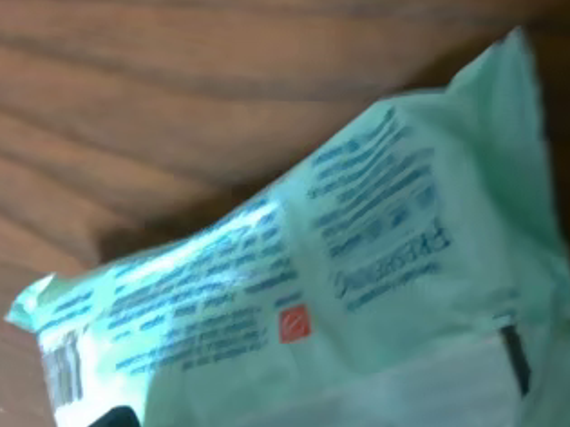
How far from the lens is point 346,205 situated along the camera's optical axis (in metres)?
0.08

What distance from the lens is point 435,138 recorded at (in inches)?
2.93

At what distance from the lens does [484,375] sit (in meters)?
0.07

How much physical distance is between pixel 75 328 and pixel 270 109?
0.06 meters

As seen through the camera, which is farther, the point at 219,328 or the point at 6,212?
the point at 6,212

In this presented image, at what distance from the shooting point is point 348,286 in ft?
0.26

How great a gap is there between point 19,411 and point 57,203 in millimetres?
74

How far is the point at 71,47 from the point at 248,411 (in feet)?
0.32

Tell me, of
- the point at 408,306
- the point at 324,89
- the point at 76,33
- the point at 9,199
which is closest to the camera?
the point at 408,306

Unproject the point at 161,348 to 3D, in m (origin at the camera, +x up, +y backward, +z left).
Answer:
(-0.022, -0.099, 0.020)

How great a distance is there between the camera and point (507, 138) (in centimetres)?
7.8

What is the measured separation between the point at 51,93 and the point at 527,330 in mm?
125

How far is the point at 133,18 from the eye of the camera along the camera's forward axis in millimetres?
129

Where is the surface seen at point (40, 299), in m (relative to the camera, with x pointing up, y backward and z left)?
(-0.017, -0.123, 0.049)

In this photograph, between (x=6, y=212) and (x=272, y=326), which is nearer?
(x=272, y=326)

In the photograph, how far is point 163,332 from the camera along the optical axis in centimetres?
10.0

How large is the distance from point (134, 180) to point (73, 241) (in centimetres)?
3.0

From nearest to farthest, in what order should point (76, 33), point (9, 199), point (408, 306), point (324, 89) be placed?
point (408, 306)
point (324, 89)
point (76, 33)
point (9, 199)

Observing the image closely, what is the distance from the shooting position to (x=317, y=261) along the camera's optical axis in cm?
8.4

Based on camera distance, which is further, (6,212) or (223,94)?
(6,212)

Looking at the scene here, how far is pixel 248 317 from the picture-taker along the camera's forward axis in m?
0.09

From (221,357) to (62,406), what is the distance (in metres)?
0.04

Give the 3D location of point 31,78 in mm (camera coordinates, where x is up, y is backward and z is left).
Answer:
(33, -152, 62)
